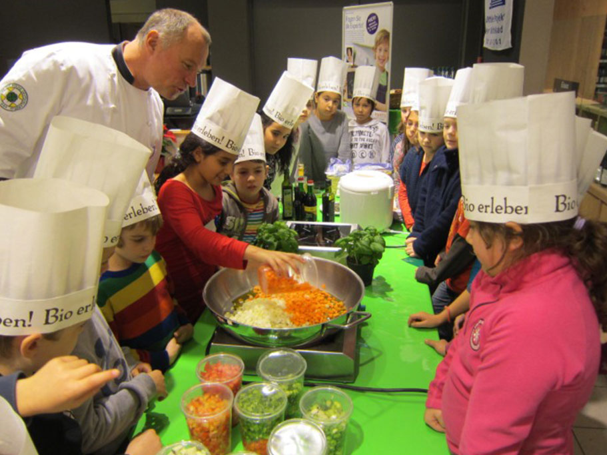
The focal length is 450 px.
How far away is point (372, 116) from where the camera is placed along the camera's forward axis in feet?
12.4

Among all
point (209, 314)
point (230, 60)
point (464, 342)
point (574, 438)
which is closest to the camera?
point (464, 342)

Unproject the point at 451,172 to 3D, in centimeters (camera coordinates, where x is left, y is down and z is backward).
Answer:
(-63, -24, -190)

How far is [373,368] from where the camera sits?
1212 mm

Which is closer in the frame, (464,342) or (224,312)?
(464,342)

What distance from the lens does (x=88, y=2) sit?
19.7 ft

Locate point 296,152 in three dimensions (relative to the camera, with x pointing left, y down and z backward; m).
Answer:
(0.04, -0.46, -2.75)

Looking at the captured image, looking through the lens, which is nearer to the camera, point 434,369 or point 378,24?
point 434,369

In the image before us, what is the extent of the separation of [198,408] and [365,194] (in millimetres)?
1376

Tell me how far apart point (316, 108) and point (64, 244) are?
295 cm

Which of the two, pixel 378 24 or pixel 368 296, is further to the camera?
pixel 378 24

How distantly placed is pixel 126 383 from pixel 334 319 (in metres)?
0.49

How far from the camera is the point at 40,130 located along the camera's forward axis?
57.4 inches

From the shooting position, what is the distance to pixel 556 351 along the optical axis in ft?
2.46

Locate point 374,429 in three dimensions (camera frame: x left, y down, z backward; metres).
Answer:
(-0.16, 0.45, -1.00)

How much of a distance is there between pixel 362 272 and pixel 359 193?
0.55m

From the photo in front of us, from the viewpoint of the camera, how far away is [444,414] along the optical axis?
97 cm

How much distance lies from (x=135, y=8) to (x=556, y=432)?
6953 mm

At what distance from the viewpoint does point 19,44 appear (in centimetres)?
625

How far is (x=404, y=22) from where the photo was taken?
5284 mm

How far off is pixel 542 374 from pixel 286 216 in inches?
65.3

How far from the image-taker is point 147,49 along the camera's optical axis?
1.56 meters

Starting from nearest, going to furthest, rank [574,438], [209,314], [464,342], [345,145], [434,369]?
1. [464,342]
2. [434,369]
3. [209,314]
4. [574,438]
5. [345,145]
